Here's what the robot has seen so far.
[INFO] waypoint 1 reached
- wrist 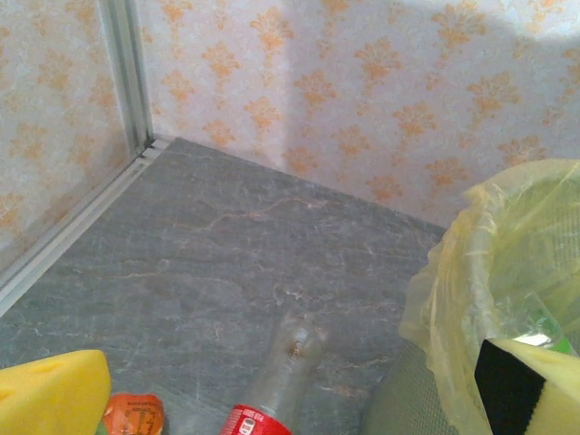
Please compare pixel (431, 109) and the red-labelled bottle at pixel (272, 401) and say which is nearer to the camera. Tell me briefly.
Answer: The red-labelled bottle at pixel (272, 401) is nearer.
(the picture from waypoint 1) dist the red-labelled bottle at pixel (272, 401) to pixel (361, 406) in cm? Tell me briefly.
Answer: Somewhere around 11.5cm.
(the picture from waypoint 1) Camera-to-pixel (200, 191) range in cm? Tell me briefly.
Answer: Roughly 58.0cm.
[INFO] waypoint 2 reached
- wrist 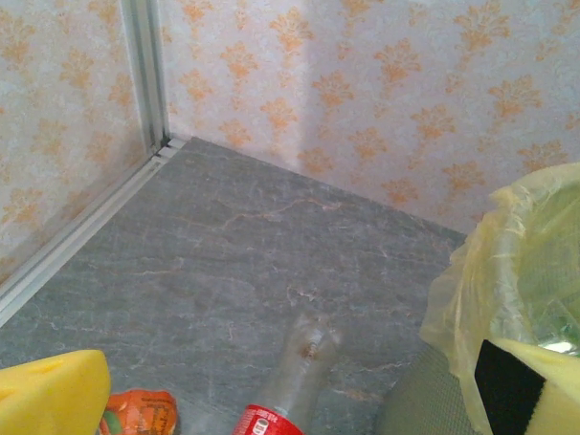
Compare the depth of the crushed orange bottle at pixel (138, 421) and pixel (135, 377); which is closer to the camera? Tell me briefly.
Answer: The crushed orange bottle at pixel (138, 421).
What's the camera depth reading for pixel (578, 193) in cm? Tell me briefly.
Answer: Close to 24.2cm.
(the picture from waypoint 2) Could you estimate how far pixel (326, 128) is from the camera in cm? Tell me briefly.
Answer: Close to 56.2cm.
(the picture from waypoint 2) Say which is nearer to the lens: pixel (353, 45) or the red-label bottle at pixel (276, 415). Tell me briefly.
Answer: Going with the red-label bottle at pixel (276, 415).
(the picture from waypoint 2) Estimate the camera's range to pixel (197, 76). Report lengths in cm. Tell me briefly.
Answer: 58.2cm or so.
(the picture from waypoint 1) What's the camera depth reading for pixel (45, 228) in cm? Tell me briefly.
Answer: Approximately 54.0cm.
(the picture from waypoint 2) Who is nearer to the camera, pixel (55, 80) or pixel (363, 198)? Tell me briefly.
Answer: The closer one is pixel (55, 80).
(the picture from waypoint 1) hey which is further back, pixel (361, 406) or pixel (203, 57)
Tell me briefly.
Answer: Pixel (203, 57), I'd say.
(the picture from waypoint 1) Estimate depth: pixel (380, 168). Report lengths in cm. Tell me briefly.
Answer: 57.2cm.
